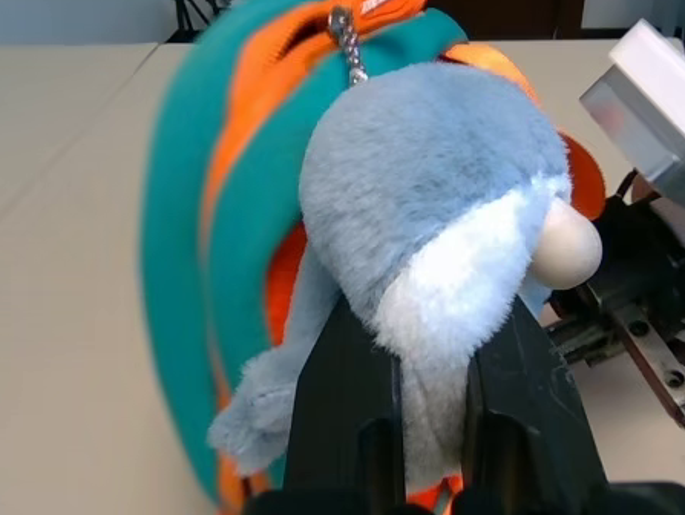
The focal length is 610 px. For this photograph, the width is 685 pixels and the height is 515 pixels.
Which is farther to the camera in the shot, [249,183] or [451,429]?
[249,183]

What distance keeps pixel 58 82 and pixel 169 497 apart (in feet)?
1.843

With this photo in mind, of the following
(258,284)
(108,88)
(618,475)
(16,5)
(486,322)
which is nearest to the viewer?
(486,322)

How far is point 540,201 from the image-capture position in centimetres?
10.5

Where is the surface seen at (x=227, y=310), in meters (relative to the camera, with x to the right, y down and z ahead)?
(-0.031, 0.014, 0.165)

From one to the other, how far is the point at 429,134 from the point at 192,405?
0.132m

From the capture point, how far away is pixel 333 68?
0.557 ft

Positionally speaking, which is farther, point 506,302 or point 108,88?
point 108,88

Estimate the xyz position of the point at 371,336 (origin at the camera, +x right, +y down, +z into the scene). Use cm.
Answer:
(0.5, 1.3, 10.1)

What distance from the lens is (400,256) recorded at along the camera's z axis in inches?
3.90

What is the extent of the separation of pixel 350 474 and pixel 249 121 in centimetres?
11.2

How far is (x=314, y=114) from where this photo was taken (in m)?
0.161

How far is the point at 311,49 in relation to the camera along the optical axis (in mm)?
174

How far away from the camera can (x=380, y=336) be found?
99 millimetres

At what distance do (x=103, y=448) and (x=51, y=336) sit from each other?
0.107 m

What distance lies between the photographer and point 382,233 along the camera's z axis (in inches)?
3.96

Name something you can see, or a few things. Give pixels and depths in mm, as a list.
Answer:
- plush [425,207]: 100 mm

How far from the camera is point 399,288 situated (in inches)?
3.87
